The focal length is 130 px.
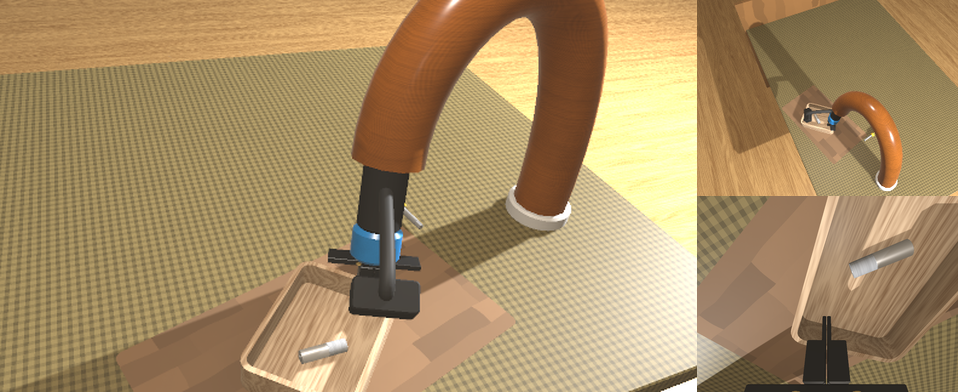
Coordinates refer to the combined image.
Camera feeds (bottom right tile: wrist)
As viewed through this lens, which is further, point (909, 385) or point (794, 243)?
point (909, 385)

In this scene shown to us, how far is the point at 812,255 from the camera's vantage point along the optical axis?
8.7cm

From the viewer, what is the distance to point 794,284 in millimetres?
132

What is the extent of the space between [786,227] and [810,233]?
0.019 m

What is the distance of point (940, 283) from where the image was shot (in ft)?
0.379

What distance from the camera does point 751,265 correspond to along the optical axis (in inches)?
4.82

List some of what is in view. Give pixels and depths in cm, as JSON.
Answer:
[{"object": "tray", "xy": [887, 293], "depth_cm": 13.5}, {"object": "battery", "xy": [882, 258], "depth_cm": 10.4}]

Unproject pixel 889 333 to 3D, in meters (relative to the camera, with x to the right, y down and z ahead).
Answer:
(0.076, 0.049, 0.160)

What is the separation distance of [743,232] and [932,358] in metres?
0.284

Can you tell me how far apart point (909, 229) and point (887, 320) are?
0.096 m

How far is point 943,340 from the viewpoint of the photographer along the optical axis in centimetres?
17.4

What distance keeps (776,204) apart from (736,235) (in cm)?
4.4

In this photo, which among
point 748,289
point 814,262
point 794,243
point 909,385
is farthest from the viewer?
point 909,385

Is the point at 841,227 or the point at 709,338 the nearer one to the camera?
the point at 841,227

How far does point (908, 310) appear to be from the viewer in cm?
14.1

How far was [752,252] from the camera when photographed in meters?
0.117

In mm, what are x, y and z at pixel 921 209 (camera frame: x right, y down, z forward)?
(72, -65, 100)

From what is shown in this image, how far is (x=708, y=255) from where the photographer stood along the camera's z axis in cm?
11.7
